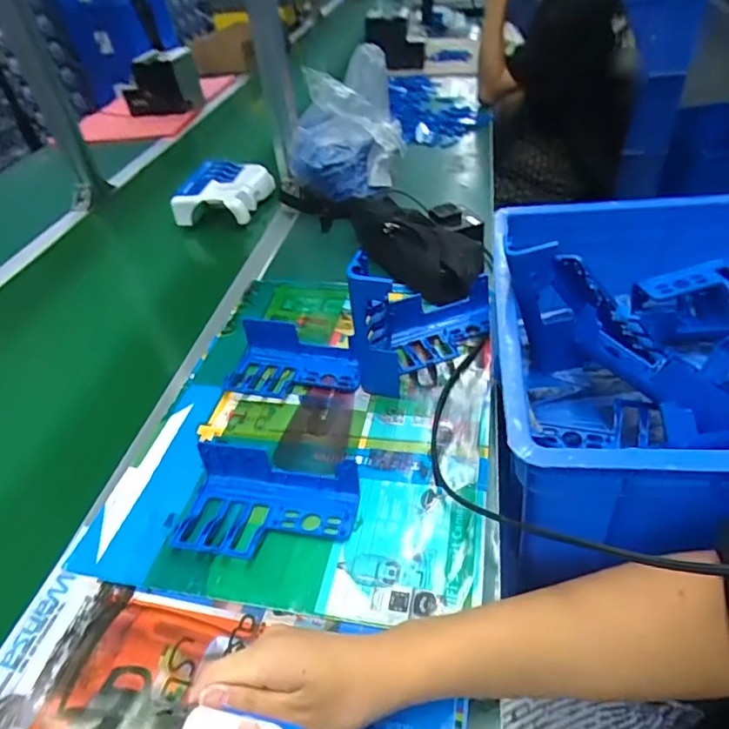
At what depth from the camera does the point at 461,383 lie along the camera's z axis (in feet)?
2.093

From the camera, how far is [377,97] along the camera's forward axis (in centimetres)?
90.0

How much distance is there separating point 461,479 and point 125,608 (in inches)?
12.26

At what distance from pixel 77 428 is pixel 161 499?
103.6cm

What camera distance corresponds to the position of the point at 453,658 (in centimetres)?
35.6

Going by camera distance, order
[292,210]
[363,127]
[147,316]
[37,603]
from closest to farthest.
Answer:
[37,603] < [363,127] < [292,210] < [147,316]

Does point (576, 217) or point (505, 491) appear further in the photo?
point (576, 217)

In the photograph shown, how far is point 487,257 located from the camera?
82.4 centimetres

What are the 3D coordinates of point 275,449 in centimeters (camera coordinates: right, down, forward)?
(-9.6, 9.1, 58.2)

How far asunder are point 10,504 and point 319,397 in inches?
45.96

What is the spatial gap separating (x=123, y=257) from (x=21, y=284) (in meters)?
0.229

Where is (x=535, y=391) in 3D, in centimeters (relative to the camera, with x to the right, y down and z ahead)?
(18.7, 2.9, 59.2)

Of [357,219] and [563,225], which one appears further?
[357,219]

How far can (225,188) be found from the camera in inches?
37.52

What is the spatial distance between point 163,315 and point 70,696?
103.3 centimetres

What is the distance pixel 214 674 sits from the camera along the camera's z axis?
1.094 feet

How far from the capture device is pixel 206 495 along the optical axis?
524mm

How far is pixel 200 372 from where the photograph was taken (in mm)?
669

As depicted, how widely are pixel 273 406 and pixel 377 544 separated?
209mm

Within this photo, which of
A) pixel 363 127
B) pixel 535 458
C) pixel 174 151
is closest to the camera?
pixel 535 458

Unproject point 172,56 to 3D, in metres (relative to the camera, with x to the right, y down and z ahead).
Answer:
(-0.533, -0.856, 1.502)

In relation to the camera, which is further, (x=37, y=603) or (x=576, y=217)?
(x=576, y=217)

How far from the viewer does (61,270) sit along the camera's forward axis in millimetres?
1200
